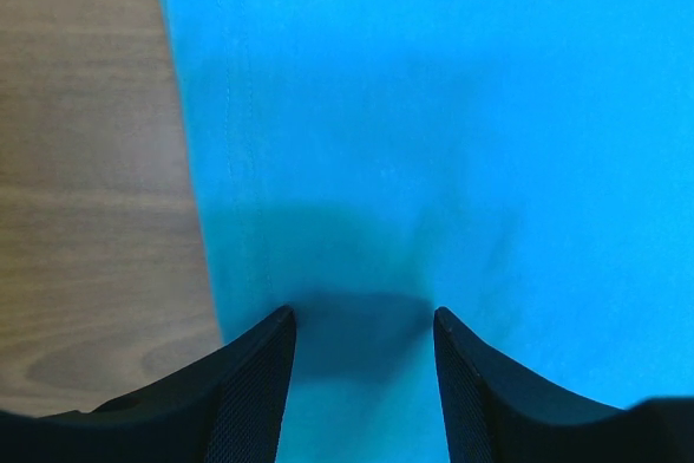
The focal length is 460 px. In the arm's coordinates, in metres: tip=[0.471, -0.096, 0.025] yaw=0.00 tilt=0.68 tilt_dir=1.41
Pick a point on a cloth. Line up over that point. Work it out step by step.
Cloth: at (517, 150)
Spot straight below the gripper: (359, 310)
Offset right in the image ≈ 0.051 m
Offset up in the image ≈ 0.052 m
Image right, in the arm's axes = (cos(yaw), sin(yaw)) = (cos(0.00), sin(0.00)) = (1.000, 0.000)
Image up, in the arm's axes = (-sin(yaw), cos(yaw)) = (0.000, 1.000)
Move = offset right × image right + offset up × image up = 0.051 × (1.000, 0.000) + 0.052 × (0.000, 1.000) = (0.051, 0.052) m
New position = tip + move = (0.471, -0.096) + (0.051, 0.052) = (0.522, -0.044) m
Distance to move = √(0.051² + 0.052²) = 0.073 m
Already lined up (within 0.02 m)? 0.073 ≥ 0.02, so no
